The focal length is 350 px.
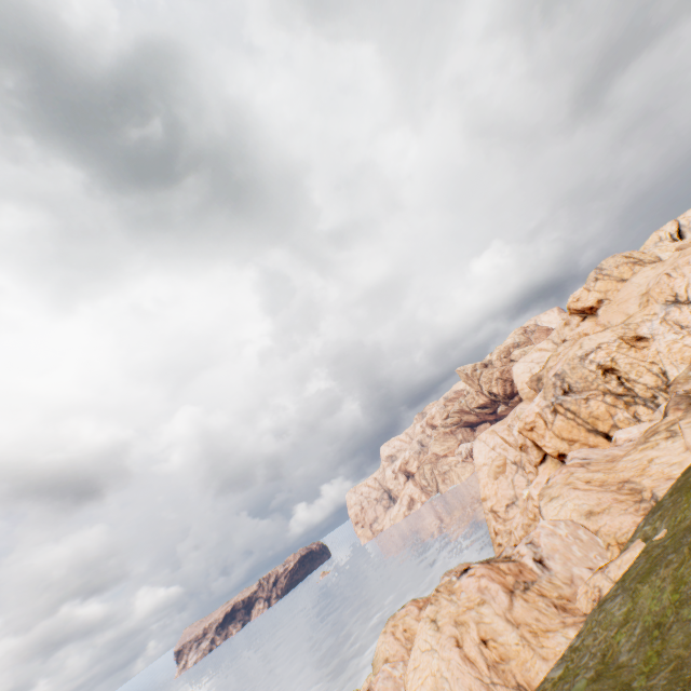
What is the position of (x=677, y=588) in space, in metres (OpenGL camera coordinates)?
(13.74, -10.07, -14.30)

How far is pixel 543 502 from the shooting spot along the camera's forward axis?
33.2 m

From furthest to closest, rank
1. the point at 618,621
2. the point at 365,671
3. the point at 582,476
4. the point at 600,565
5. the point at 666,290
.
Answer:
the point at 365,671 → the point at 666,290 → the point at 582,476 → the point at 600,565 → the point at 618,621

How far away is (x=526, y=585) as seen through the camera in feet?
74.7

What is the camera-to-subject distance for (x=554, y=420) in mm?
53938

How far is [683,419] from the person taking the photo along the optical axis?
28812 millimetres

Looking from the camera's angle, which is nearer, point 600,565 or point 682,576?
point 682,576

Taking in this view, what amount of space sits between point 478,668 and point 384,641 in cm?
2944

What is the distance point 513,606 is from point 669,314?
48.1 metres

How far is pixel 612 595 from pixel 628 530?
8.84 meters

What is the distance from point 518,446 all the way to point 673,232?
5355 cm

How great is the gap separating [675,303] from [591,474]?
3242cm

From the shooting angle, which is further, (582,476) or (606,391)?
(606,391)

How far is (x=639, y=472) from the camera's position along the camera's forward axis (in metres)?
29.5

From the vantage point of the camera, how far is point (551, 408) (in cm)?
5425

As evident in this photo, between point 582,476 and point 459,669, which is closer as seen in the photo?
point 459,669

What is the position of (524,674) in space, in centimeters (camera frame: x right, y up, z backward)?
(951, -1750, -1839)

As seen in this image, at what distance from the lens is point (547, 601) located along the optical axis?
71.1 feet

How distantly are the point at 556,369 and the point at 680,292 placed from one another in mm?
18156

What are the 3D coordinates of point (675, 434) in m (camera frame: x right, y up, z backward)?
(29.00, -7.83, -30.38)

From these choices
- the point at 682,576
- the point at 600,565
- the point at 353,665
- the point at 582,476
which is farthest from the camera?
the point at 353,665

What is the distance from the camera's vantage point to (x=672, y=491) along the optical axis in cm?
2400

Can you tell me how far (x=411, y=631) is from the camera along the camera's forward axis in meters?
42.0
